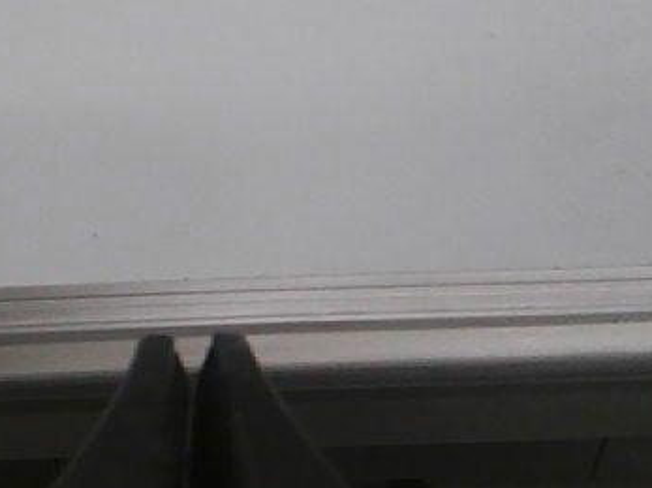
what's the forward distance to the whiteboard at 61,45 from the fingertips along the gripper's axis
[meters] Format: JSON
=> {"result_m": 0.094}
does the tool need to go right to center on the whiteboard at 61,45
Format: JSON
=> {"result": false}
